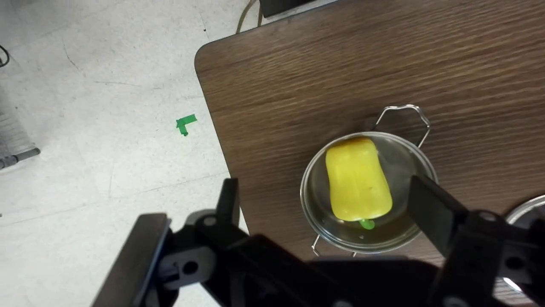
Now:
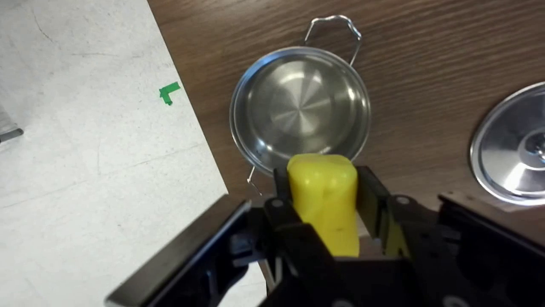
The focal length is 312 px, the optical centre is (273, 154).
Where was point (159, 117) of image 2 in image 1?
[174, 146]
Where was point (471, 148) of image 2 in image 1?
hidden
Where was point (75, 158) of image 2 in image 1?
[87, 180]
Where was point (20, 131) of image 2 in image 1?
[37, 151]
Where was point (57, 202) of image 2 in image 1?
[65, 221]
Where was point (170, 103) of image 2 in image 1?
[186, 134]
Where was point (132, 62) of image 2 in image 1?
[153, 93]
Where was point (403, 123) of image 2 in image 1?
hidden
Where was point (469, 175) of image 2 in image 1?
hidden
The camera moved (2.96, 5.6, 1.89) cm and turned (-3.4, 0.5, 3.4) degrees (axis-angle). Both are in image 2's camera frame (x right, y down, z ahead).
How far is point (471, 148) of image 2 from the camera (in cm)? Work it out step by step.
Same point in image 1: hidden, so can't triangulate
Depth ≈ 24.2 cm
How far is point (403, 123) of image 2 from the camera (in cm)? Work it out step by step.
Same point in image 1: hidden, so can't triangulate
Depth ≈ 24.6 cm
